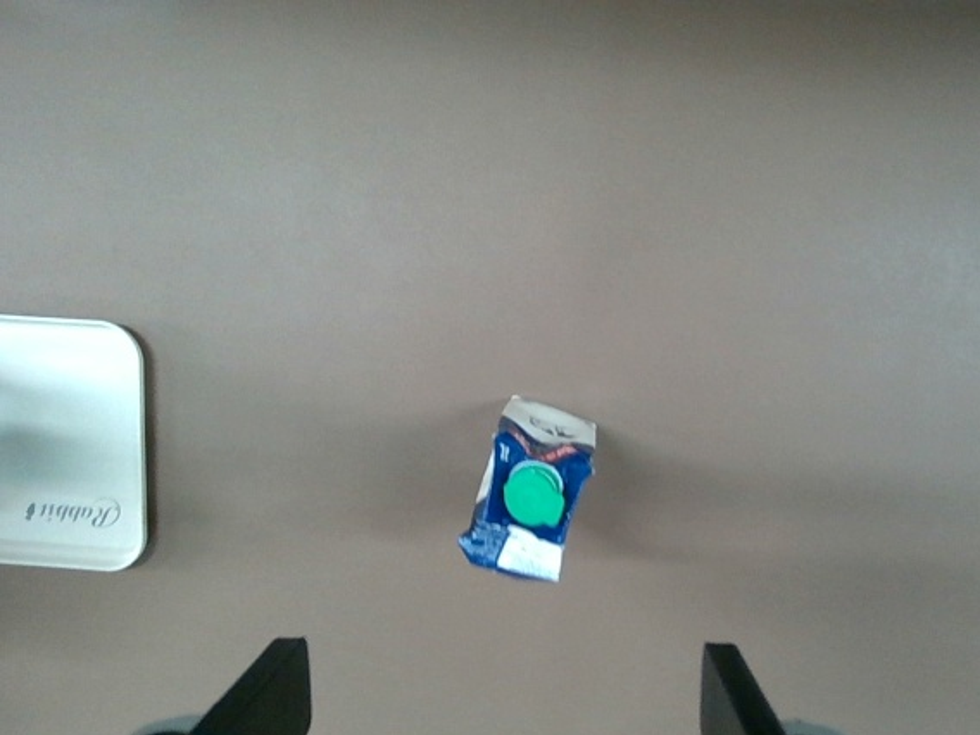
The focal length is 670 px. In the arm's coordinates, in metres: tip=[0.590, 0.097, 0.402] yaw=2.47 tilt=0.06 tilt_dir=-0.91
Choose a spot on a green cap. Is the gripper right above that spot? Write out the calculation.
Green cap: pixel (535, 487)
Where the gripper would land: (554, 487)
Error right in the picture ≈ -0.010 m
Error up in the picture ≈ 0.000 m
Picture right, in the arm's axes = (cos(yaw), sin(yaw)) = (cos(2.47), sin(2.47)) = (-0.783, 0.622)
Picture up, in the arm's axes = (-sin(yaw), cos(yaw)) = (-0.622, -0.783)
Move = error right × picture right + error up × picture up = -0.010 × (-0.783, 0.622) + 0.000 × (-0.622, -0.783) = (0.008, -0.006) m
New position = tip + move = (0.590, 0.097) + (0.008, -0.006) = (0.598, 0.091) m
Distance to move = √(0.008² + (-0.006)²) = 0.010 m
Lined up (within 0.02 m)? 0.010 < 0.02, so yes
